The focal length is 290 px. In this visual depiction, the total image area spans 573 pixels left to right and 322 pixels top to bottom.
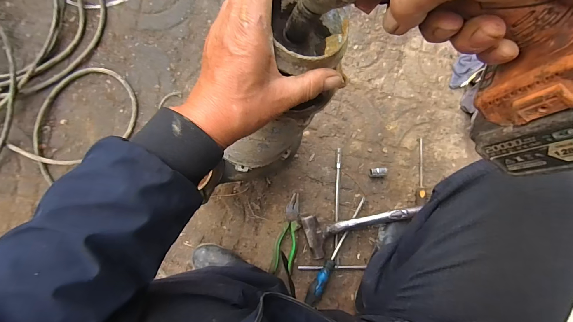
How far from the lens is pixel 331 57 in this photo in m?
0.26

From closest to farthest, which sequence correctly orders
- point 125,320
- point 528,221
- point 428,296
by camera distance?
point 125,320 → point 528,221 → point 428,296

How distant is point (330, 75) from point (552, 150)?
17.0 cm

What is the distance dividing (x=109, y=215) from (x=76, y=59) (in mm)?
609

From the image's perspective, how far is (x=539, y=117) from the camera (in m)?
0.19

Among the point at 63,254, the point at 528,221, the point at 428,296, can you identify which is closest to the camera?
the point at 63,254

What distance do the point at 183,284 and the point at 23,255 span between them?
0.15m

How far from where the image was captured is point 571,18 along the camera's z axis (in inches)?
6.35

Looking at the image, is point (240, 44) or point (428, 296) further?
point (428, 296)

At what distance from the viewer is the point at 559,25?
0.535 ft

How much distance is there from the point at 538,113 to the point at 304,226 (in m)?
0.53

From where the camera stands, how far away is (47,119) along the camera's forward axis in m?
0.64

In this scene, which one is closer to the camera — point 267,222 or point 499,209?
point 499,209

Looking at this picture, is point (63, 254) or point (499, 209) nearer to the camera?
point (63, 254)

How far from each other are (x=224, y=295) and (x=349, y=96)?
0.54m

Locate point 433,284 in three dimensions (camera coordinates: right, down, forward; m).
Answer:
(0.201, 0.170, 0.397)

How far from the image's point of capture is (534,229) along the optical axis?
1.082 ft

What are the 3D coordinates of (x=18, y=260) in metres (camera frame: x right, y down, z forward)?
(-0.180, 0.067, 0.194)

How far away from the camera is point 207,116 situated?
0.24 metres

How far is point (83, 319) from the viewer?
0.20 m

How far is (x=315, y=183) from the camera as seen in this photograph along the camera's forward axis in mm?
705

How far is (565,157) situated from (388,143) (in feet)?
1.73

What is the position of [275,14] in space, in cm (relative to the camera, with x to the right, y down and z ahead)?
(-1.1, -15.0, 29.5)
